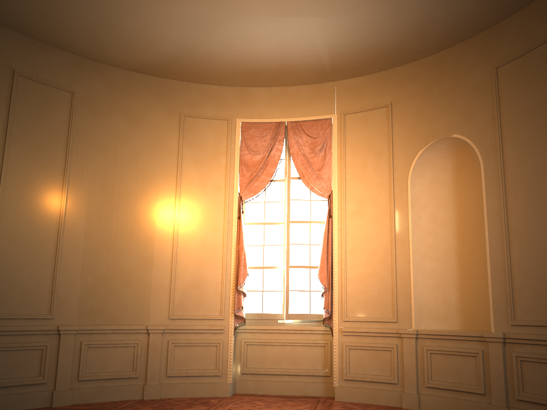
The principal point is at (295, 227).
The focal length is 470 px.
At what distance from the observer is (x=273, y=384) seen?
20.5ft

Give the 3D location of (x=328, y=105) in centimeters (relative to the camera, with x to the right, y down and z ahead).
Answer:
(46, -168, 659)

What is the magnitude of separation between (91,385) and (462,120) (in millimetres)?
5346

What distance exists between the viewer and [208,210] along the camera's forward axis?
644 centimetres

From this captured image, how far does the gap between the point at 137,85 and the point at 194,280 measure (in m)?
2.74

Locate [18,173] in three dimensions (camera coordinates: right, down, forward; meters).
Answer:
(-3.14, -0.60, 5.38)

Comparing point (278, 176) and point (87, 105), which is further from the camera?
point (278, 176)

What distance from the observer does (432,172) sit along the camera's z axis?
601cm

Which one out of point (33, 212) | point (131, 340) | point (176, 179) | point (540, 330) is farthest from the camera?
point (176, 179)

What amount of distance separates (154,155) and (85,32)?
1.64 metres

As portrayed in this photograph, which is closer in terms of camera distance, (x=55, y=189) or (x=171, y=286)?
(x=55, y=189)

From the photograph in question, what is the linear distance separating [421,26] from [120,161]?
159 inches

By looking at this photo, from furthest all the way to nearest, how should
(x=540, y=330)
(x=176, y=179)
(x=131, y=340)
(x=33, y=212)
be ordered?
(x=176, y=179) > (x=131, y=340) > (x=33, y=212) > (x=540, y=330)

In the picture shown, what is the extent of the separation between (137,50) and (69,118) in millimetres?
1190

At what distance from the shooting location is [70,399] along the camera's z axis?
5.39m

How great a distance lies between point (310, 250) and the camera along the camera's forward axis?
6.46 m

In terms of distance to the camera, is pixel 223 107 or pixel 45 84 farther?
pixel 223 107

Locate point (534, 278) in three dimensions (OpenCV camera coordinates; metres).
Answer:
(2.32, 0.51, 4.59)

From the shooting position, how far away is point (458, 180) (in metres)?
5.92

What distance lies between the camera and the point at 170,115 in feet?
21.4

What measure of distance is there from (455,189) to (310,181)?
6.15ft

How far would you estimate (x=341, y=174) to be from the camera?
635cm

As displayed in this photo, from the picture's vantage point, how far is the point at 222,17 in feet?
17.1
